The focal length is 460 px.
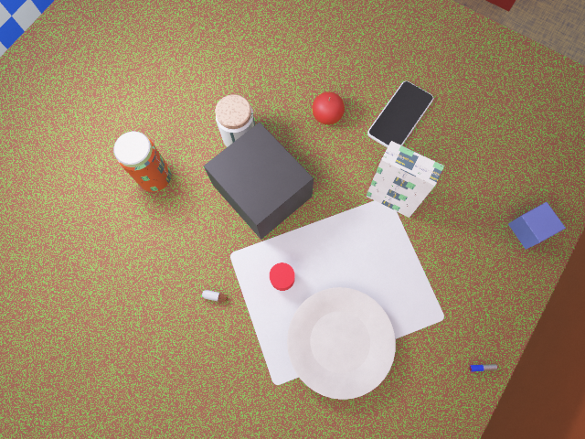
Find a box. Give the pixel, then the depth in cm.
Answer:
(403, 179), 73.4 cm

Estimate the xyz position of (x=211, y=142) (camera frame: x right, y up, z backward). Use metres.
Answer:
(-0.160, 0.153, -0.911)

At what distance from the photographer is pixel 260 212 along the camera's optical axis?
2.521ft

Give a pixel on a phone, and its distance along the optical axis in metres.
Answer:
(400,114), 0.914 metres

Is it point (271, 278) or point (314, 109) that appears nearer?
point (271, 278)

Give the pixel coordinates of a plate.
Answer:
(341, 343)

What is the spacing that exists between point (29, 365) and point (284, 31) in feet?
2.647

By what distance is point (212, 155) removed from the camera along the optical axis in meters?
0.903

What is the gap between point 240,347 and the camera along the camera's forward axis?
0.800 metres

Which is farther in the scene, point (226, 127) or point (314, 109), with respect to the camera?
point (314, 109)

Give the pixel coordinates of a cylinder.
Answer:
[281, 276]

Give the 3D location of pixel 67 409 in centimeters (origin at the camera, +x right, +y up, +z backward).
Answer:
(-37.9, -31.9, -77.4)

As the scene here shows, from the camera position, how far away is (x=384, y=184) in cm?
78.5

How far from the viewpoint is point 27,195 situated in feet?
2.900

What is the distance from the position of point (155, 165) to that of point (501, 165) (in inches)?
25.46

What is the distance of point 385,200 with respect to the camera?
84.7cm

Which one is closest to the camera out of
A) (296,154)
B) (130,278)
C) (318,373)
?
(318,373)

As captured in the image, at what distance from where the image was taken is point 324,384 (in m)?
0.766

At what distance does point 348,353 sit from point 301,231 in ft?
0.758

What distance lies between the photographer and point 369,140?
0.908 metres

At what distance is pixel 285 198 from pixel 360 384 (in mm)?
334
